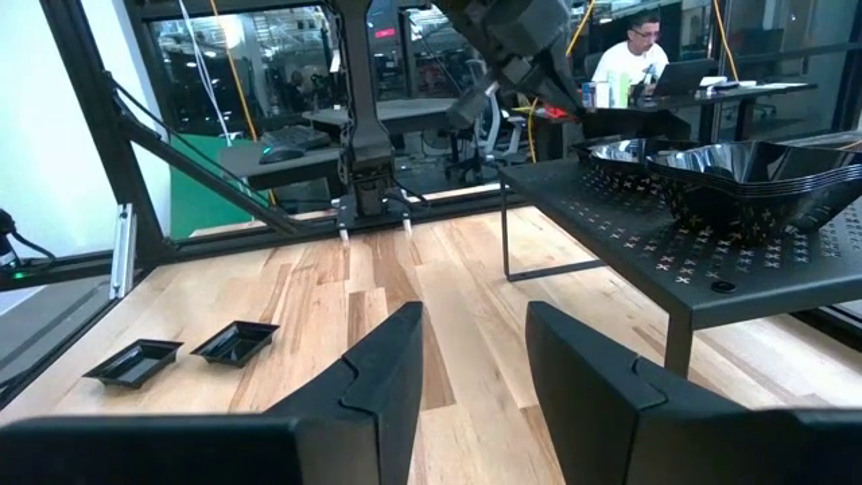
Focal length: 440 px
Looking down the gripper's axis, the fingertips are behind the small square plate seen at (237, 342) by 29.0 cm.
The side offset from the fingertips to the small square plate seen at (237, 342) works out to 22.4 cm to the left.
